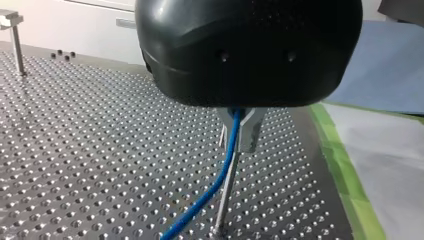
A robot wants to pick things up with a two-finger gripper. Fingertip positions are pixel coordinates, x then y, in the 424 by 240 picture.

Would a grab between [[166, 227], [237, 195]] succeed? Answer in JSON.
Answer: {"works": true}

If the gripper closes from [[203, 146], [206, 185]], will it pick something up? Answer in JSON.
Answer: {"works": false, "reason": "misses"}

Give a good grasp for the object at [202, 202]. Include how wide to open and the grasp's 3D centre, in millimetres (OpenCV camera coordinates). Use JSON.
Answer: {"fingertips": [[187, 188], [218, 225]], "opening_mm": 35, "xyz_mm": [-8, 47, 187]}

